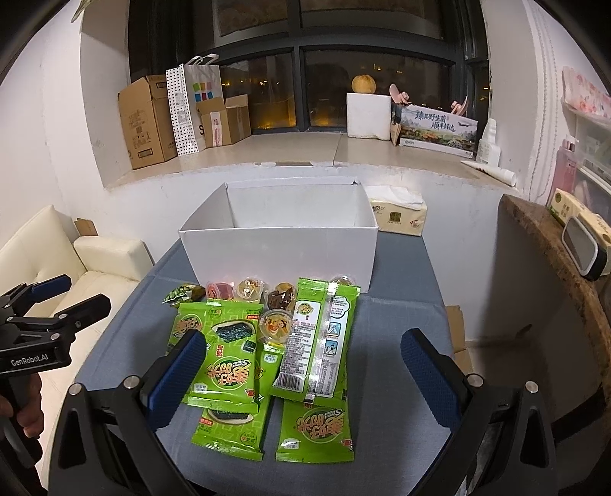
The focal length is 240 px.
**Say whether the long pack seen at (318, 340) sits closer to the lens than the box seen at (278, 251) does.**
Yes

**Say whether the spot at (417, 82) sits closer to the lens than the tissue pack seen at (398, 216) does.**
No

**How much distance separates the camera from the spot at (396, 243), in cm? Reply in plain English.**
The distance from the camera to the spot at (396, 243) is 45.9 cm.

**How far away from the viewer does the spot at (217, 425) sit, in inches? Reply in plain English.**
Relative to the camera, the spot at (217, 425) sits at a depth of 7.8 in.

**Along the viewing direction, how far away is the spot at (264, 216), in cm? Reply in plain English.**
The camera is separated from the spot at (264, 216) by 51.0 cm.

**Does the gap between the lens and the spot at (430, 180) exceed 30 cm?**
Yes

